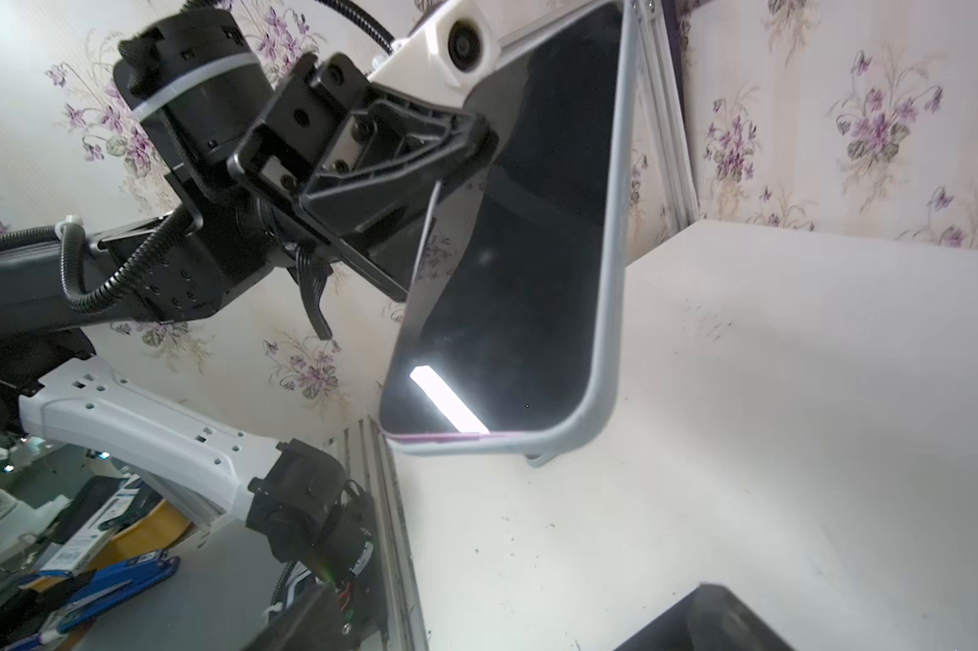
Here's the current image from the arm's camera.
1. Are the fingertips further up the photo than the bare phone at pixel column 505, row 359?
No
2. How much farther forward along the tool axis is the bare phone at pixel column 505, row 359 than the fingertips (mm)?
About 31 millimeters
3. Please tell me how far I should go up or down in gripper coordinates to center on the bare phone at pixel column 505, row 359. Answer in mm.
Up: 43 millimeters
